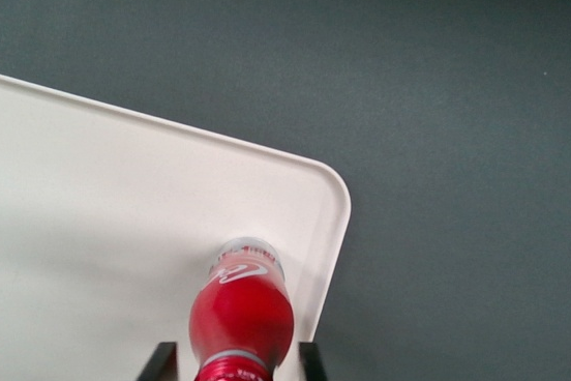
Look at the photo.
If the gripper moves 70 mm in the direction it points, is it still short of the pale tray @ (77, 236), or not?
yes
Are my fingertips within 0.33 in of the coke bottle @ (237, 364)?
no
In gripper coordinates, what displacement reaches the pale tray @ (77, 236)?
The gripper should go 4.8 in left, 1.1 in up and 5.5 in forward.
